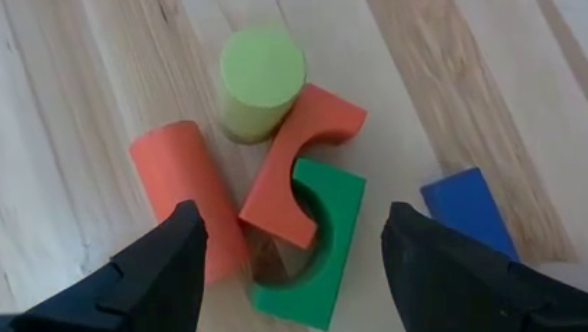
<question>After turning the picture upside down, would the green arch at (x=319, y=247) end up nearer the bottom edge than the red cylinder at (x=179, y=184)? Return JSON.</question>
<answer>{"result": "no"}</answer>
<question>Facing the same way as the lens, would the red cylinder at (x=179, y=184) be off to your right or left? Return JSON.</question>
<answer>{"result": "left"}</answer>
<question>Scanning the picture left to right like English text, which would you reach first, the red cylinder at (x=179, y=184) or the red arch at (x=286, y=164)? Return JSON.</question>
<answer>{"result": "the red cylinder"}</answer>
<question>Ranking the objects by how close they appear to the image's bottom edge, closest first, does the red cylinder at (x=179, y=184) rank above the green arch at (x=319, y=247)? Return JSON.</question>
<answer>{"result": "no"}</answer>
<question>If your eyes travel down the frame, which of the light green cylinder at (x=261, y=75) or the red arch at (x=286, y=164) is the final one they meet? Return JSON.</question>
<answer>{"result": "the red arch"}</answer>
